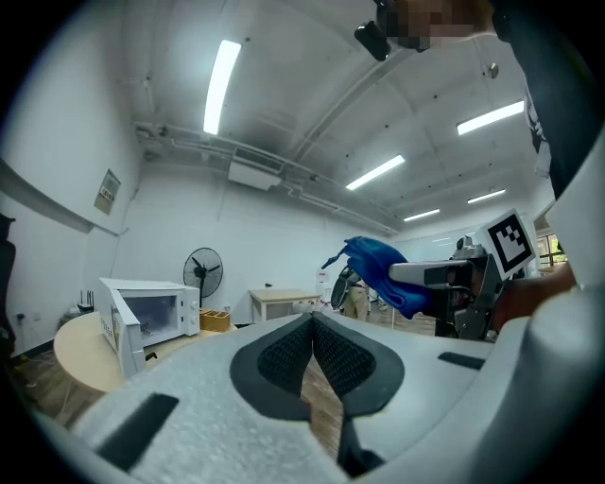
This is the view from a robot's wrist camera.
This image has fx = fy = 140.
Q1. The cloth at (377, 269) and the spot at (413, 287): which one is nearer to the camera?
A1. The spot at (413, 287).

